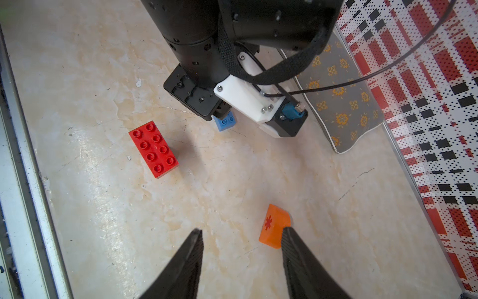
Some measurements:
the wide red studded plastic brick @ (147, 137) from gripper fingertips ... 181 millimeters
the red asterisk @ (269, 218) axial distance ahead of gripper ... 155 millimeters
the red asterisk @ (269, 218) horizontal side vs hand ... right
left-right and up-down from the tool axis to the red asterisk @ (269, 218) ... 51 millimeters right; 156 millimeters down
